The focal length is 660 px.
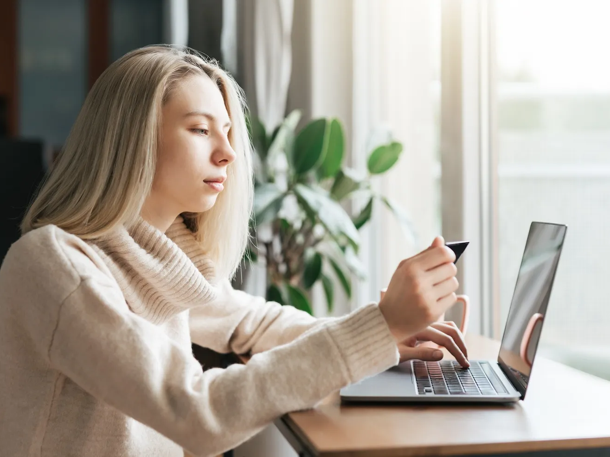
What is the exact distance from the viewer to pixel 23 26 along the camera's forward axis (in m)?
4.88

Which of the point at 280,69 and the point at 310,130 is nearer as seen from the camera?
the point at 310,130

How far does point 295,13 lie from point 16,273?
1850mm

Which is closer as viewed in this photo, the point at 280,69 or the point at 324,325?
the point at 324,325

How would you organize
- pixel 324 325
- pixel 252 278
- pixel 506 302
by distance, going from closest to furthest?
pixel 324 325 < pixel 506 302 < pixel 252 278

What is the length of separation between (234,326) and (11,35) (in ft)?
14.5

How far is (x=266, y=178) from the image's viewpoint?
2.10 metres

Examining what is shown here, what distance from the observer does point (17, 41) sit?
4.85 m

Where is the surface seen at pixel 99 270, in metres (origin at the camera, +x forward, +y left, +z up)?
(0.87, 0.27, -0.05)

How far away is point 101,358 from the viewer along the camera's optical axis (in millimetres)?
770

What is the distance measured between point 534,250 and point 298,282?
135cm

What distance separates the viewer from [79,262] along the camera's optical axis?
833 mm

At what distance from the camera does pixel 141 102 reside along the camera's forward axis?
967 mm

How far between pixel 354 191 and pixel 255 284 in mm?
487

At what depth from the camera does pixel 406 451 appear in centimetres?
70

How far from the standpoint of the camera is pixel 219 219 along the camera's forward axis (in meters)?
1.18

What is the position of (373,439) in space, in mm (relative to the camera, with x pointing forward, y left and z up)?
(729, -75, -232)

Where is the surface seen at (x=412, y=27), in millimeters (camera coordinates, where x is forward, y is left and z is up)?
(2176, -352, 662)

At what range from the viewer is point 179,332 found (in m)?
1.11

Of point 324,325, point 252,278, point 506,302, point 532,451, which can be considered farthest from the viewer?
point 252,278

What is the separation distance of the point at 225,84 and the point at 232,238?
0.28 m

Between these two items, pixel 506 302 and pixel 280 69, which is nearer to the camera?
pixel 506 302

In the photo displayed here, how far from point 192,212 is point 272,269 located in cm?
100
